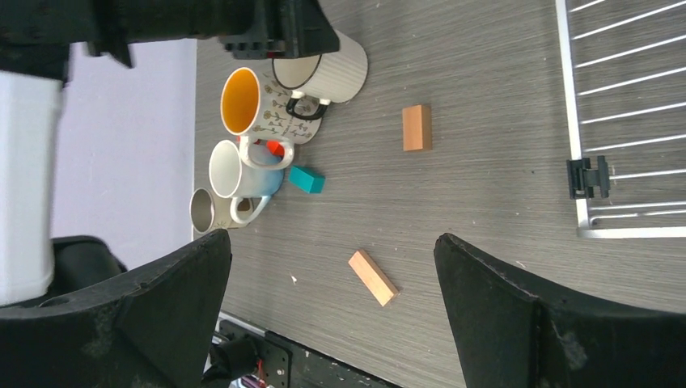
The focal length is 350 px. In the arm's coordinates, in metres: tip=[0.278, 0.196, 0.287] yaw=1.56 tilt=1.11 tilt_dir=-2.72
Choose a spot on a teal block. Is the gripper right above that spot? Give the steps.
Teal block: at (303, 177)
Spot straight below the gripper: (507, 229)
Offset right in the picture ≈ -0.266 m
Offset up in the picture ≈ 0.074 m
Picture right, in the arm's axes = (cos(yaw), sin(yaw)) = (cos(1.56), sin(1.56)) = (0.011, 1.000)
Picture up, in the arm's axes = (-sin(yaw), cos(yaw)) = (-1.000, 0.011)
Move = offset right × picture right + offset up × picture up = -0.266 × (0.011, 1.000) + 0.074 × (-1.000, 0.011) = (-0.077, -0.265) m
Target = tip + move = (0.278, 0.196) + (-0.077, -0.265) = (0.201, -0.069) m
Distance to move = √((-0.077)² + (-0.265)²) = 0.276 m
Lined up (within 0.02 m)? 0.276 ≥ 0.02, so no
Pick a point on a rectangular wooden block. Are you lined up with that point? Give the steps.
Rectangular wooden block: at (370, 274)
Spot straight below the gripper: (507, 229)
Offset right in the picture ≈ -0.163 m
Offset up in the picture ≈ -0.058 m
Picture right, in the arm's axes = (cos(yaw), sin(yaw)) = (cos(1.56), sin(1.56)) = (0.011, 1.000)
Picture up, in the arm's axes = (-sin(yaw), cos(yaw)) = (-1.000, 0.011)
Move = offset right × picture right + offset up × picture up = -0.163 × (0.011, 1.000) + (-0.058) × (-1.000, 0.011) = (0.056, -0.164) m
Target = tip + move = (0.278, 0.196) + (0.056, -0.164) = (0.334, 0.032) m
Distance to move = √(0.056² + (-0.164)²) = 0.173 m
Lined up (within 0.02 m)? 0.173 ≥ 0.02, so no
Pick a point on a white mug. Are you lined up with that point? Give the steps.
White mug: at (239, 181)
Spot straight below the gripper: (507, 229)
Offset right in the picture ≈ -0.336 m
Offset up in the picture ≈ 0.068 m
Picture right, in the arm's axes = (cos(yaw), sin(yaw)) = (cos(1.56), sin(1.56)) = (0.011, 1.000)
Picture up, in the arm's axes = (-sin(yaw), cos(yaw)) = (-1.000, 0.011)
Move = offset right × picture right + offset up × picture up = -0.336 × (0.011, 1.000) + 0.068 × (-1.000, 0.011) = (-0.072, -0.335) m
Target = tip + move = (0.278, 0.196) + (-0.072, -0.335) = (0.206, -0.139) m
Distance to move = √((-0.072)² + (-0.335)²) = 0.343 m
Lined up (within 0.02 m)? 0.343 ≥ 0.02, so no
